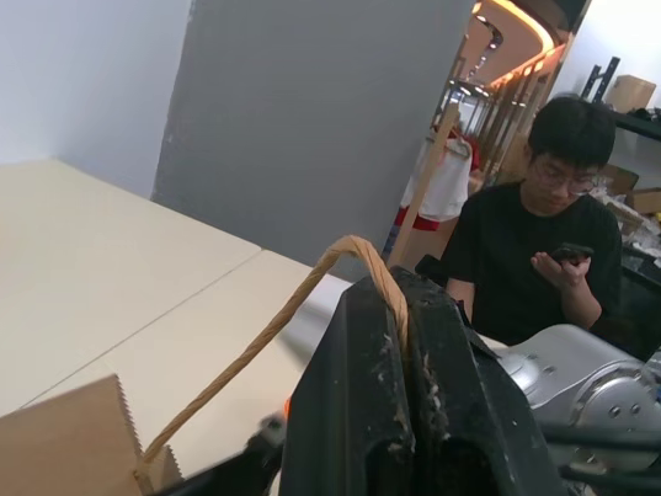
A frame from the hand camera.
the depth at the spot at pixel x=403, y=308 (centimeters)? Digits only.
7.4

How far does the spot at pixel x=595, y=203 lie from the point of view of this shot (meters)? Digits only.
0.990

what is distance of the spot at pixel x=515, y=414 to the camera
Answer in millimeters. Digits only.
61

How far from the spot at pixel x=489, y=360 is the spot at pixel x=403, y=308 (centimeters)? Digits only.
1.5

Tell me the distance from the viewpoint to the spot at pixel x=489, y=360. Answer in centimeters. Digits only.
6.7

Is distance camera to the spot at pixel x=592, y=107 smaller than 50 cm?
No

